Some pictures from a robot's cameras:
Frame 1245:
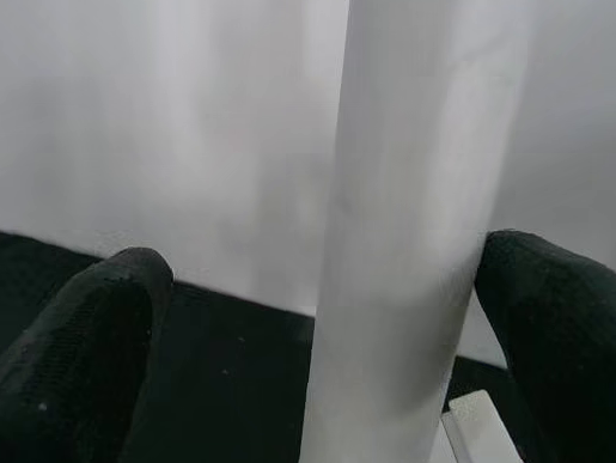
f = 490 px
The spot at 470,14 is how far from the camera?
Its depth is about 6.9 cm.
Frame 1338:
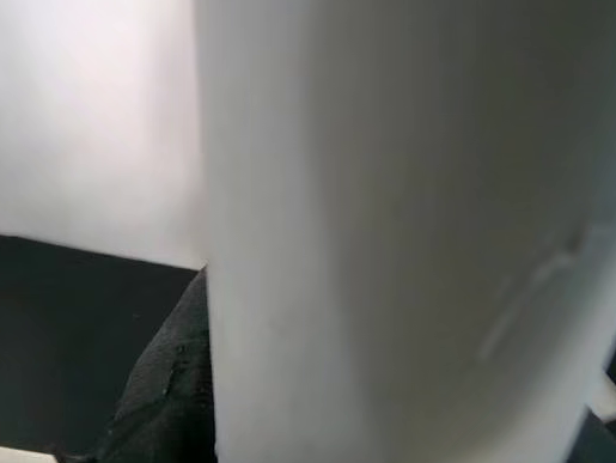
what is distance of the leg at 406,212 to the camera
Roughly 13.3 cm.
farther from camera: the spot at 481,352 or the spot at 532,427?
The spot at 481,352 sits farther back.
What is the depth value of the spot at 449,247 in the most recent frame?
Maybe 11.3 cm.
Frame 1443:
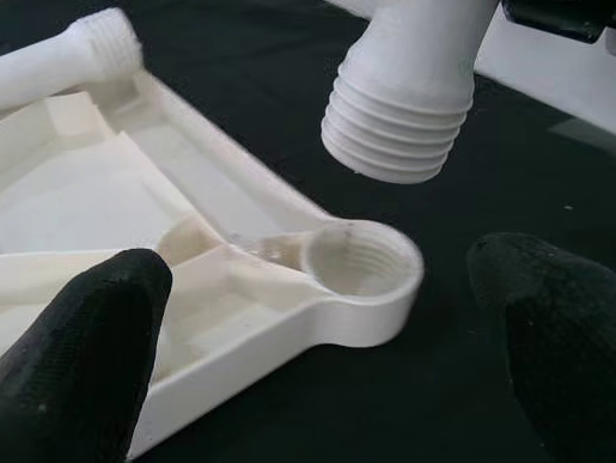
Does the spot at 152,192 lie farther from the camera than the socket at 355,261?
yes
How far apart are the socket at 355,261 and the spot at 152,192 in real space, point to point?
It's about 14.1 cm.
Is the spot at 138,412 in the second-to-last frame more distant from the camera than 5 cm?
yes
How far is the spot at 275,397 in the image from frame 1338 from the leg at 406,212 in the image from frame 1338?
Best guess: 6.9 cm.
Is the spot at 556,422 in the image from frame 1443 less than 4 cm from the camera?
no
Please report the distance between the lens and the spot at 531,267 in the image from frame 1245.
Estimated at 8.1 cm.
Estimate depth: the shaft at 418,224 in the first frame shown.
It's roughly 8.2 cm from the lens.
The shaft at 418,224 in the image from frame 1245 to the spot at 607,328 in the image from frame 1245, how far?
Looks like 3.0 cm.
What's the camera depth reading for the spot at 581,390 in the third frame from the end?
6.7 cm from the camera.
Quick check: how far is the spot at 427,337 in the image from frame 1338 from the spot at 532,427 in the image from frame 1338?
Best guess: 2.8 cm.
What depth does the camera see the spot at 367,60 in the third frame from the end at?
7.9 cm, roughly.
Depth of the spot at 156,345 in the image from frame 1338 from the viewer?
8.4 cm or so.
